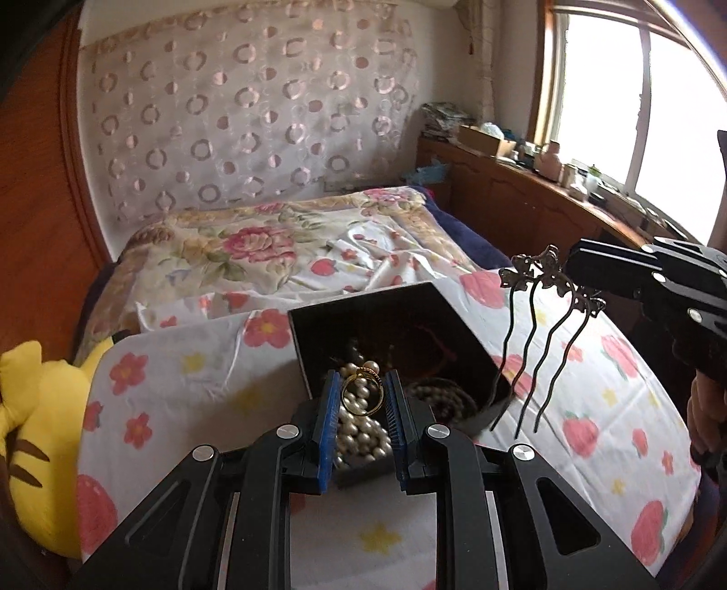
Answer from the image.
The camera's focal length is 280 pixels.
Give the depth of the spot at pixel [561, 136] relative to the camera. [cm]
125.8cm
Is the spot at pixel [246, 279] or is the spot at pixel [246, 157] the farther one from the camera?
The spot at pixel [246, 157]
Say whether the spot at pixel [229, 217] is located less than 51cm from the camera that shot this.
No
What's the depth to the spot at pixel [453, 82]? [cm]
158.9cm
What's the 3D distance the spot at pixel [246, 157] to the spot at pixel [426, 378]? [cm]
186.8cm
Tell me the distance between the spot at pixel [229, 217] and the spot at pixel [561, 136]. [cm]
208.4cm
How far is the spot at pixel [426, 378] from where the picture was taken? [cm]
22.2cm
What is the distance between the camera and the spot at pixel [399, 444]? [cm]
7.7cm
